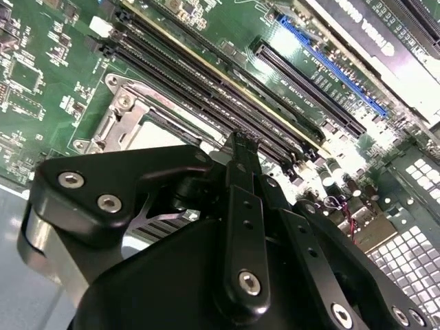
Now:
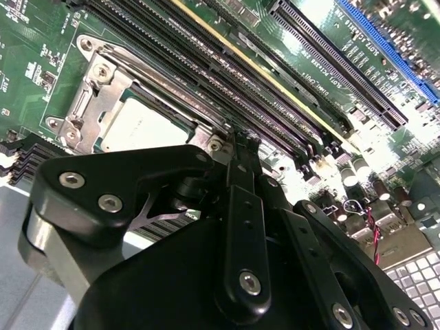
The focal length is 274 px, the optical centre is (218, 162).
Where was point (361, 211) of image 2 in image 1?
[339, 206]
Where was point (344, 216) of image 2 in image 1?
[326, 213]
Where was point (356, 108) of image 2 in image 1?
[326, 122]
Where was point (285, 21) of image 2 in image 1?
[267, 60]
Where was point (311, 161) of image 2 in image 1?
[294, 165]
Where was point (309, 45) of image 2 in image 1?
[286, 76]
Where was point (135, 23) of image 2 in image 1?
[152, 64]
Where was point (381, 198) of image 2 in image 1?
[354, 194]
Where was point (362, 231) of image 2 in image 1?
[342, 224]
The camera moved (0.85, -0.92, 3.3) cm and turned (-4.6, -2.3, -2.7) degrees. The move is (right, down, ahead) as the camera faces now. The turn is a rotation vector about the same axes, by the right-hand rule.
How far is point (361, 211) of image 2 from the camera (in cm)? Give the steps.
In image 1: (339, 206)
Lens distortion: small
With the camera's turn undone = (339, 206) rotated by (4.6, 2.3, 2.7) degrees = (349, 190)
Parallax in y = 190 − 211 = -21 px
Pixels from centre = 190 − 162 = 28 px
Depth = (focal length × move down − pixels from centre × move ahead) / parallax = (274 × (-0.92) − 28 × 3.3) / (-21) = (-252.08 − 92.4) / (-21) = -344.48 / (-21) = 16.4 cm
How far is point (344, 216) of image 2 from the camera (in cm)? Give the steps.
In image 1: (326, 213)
Lens distortion: small
With the camera's turn undone = (326, 213) rotated by (4.6, 2.3, 2.7) degrees = (335, 196)
Parallax in y = 196 − 216 = -20 px
Pixels from centre = 196 − 162 = 34 px
Depth = (focal length × move down − pixels from centre × move ahead) / parallax = (274 × (-0.92) − 34 × 3.3) / (-20) = (-252.08 − 112.2) / (-20) = -364.28 / (-20) = 18.2 cm
